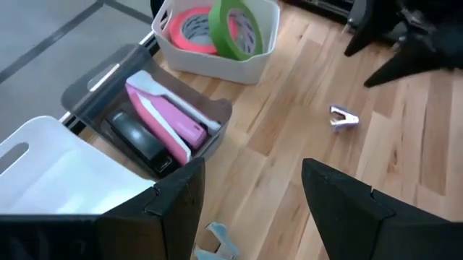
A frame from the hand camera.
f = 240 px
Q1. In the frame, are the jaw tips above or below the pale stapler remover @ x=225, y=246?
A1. The jaw tips appear above the pale stapler remover @ x=225, y=246 in the frame.

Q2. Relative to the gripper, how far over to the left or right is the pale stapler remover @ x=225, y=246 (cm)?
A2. Around 2.0 centimetres to the left.

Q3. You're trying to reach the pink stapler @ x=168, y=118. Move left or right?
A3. I'd say left.

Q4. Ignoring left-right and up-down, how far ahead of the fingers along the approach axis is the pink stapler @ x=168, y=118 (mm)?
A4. I'd say 237 millimetres.

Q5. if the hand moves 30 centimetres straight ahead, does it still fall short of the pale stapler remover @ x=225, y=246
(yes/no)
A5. No

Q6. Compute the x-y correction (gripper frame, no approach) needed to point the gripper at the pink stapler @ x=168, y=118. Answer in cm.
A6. It's 10.7 centimetres to the left and 4.5 centimetres down in the gripper's frame.

